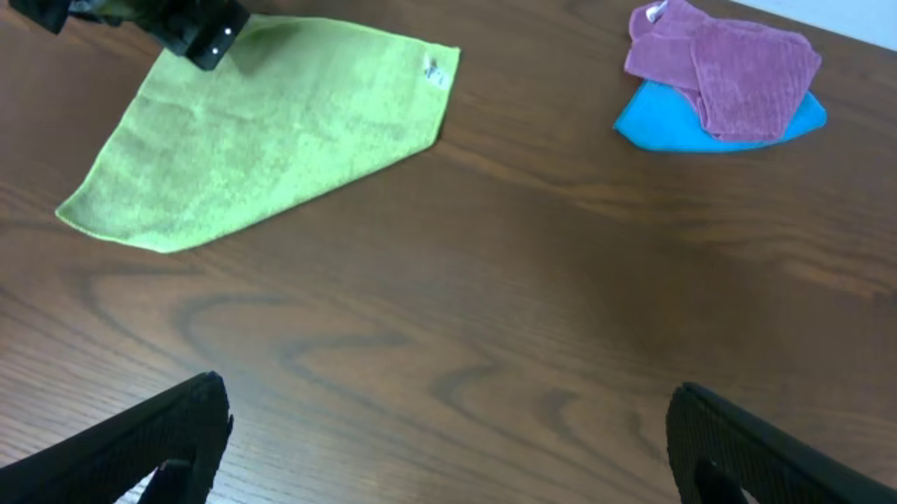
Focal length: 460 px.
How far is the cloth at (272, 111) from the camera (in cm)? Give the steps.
Actual size ≈ 39.0 cm
Endpoints: (77, 189), (439, 45)
Apparent size = √((439 - 77)² + (189 - 45)²) = 390 px
Depth = focal length × actual size / apparent size = 460 × 39.0 / 390 = 46.0 cm
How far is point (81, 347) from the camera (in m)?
0.381
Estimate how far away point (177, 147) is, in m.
0.443
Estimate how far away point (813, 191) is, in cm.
49.2
